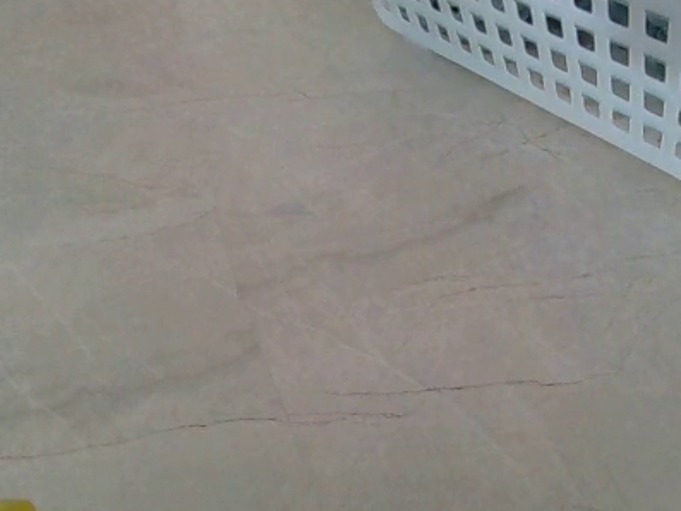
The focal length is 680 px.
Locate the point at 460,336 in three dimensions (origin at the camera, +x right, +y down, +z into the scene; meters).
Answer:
(0.033, 0.022, 0.181)

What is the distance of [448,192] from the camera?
0.217 metres

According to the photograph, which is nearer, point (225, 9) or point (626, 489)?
point (626, 489)

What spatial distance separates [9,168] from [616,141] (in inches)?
8.61

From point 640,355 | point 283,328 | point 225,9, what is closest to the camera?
point 640,355

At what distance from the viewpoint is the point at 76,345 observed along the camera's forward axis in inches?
7.88

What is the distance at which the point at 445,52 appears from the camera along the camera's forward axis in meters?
0.255

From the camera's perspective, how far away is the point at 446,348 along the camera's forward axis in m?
0.180

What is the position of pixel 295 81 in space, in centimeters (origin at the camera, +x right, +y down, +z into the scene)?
(-1.7, -6.8, 26.8)

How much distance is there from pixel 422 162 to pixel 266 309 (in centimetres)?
7.5

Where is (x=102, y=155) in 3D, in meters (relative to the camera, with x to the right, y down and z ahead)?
(-0.089, -0.037, 0.257)

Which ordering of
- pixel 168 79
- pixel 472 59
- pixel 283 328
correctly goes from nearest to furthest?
pixel 283 328 → pixel 472 59 → pixel 168 79

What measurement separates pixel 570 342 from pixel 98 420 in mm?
128

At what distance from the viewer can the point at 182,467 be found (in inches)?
6.68

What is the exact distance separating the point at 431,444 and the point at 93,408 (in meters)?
0.092

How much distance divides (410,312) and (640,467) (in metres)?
0.070

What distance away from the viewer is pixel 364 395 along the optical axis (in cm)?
17.5

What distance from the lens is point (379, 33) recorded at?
281mm

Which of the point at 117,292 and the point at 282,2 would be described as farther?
the point at 282,2

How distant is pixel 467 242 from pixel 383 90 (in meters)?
0.083

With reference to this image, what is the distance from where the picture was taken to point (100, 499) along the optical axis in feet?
0.550

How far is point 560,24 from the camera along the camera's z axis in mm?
194

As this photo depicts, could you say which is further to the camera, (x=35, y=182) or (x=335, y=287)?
(x=35, y=182)
